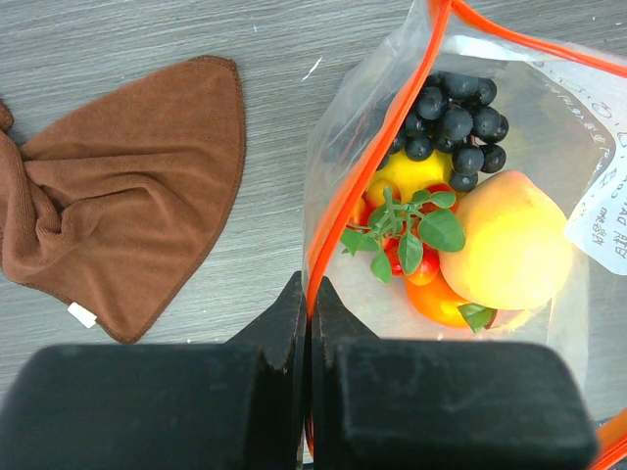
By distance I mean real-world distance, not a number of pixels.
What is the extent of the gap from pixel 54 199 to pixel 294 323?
0.32m

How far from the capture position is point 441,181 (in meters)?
0.25

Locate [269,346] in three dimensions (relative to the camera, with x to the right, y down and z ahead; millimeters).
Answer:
(-9, 23, 80)

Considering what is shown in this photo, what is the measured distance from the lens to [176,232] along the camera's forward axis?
1.106 ft

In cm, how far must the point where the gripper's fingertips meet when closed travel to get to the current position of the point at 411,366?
11.7

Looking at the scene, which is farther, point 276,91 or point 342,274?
point 342,274

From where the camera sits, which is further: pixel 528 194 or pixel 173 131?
pixel 173 131

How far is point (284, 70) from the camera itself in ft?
1.04

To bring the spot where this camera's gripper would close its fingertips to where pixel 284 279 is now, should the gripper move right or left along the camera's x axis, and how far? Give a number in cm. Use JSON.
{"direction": "left", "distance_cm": 2.5}

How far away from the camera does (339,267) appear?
0.35 meters

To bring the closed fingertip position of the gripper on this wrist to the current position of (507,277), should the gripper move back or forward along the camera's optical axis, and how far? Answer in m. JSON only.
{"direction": "forward", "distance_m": 0.071}

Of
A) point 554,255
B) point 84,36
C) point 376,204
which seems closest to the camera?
point 554,255

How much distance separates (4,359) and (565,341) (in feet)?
1.77

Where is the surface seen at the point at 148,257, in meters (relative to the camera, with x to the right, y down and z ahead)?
(-0.148, 0.018, 0.343)

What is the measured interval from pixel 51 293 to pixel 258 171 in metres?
0.22

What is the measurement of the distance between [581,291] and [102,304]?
44.8cm

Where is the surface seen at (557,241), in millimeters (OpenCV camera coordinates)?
(136, 3, 212)

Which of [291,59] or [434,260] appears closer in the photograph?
[434,260]

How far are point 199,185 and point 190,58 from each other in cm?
10.5

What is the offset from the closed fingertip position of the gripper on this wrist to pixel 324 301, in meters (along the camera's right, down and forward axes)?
(0.005, 0.002, -0.037)

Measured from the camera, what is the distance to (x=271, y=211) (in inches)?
13.39

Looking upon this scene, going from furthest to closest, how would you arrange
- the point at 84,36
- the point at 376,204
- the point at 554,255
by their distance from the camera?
the point at 84,36 > the point at 376,204 > the point at 554,255

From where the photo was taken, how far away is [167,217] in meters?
0.33

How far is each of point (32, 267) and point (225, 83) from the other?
218 mm

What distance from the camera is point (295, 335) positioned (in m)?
0.09

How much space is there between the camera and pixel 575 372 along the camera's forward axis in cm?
37.6

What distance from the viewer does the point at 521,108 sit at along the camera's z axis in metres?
0.33
